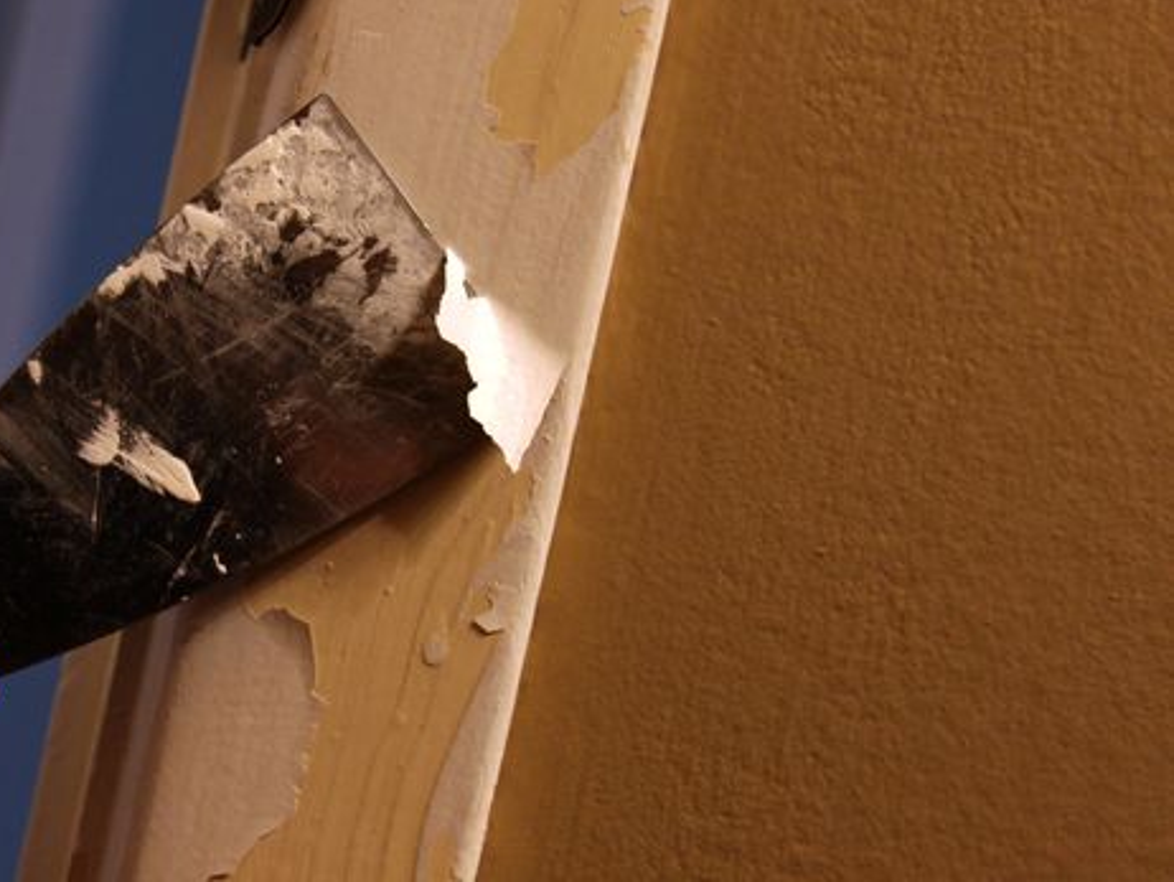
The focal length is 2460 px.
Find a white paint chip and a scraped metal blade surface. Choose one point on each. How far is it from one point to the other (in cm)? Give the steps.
White paint chip: at (499, 364), depth ≈ 30.8 cm
Scraped metal blade surface: at (199, 407), depth ≈ 31.6 cm
Gap in the image plane ≈ 3.9 cm
Depth gap = 31.6 − 30.8 = 0.8 cm
Straight-line distance = √(gap in the image plane² + depth gap²) = √(3.9² + 0.8²) = 4.0 cm
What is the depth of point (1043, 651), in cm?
31.0
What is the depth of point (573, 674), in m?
0.318
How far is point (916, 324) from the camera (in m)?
0.311
